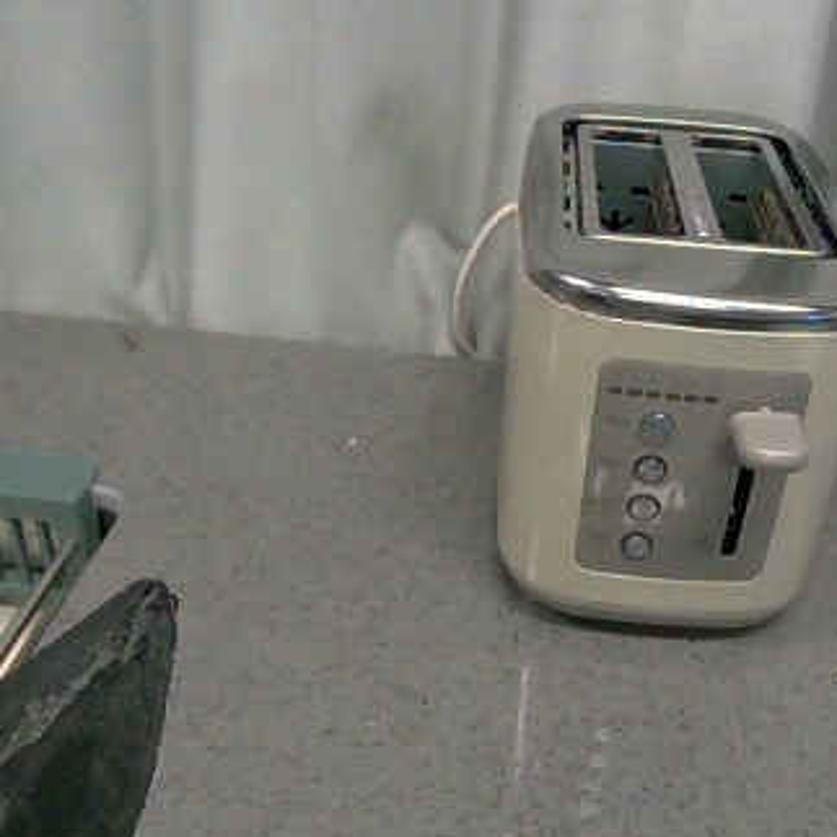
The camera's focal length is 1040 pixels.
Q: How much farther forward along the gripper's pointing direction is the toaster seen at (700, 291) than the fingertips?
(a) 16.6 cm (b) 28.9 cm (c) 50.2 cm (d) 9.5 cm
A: b
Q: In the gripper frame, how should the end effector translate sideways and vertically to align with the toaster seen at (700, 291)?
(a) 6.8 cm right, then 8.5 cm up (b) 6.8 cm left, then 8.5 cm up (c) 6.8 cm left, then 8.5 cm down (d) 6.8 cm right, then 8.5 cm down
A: d
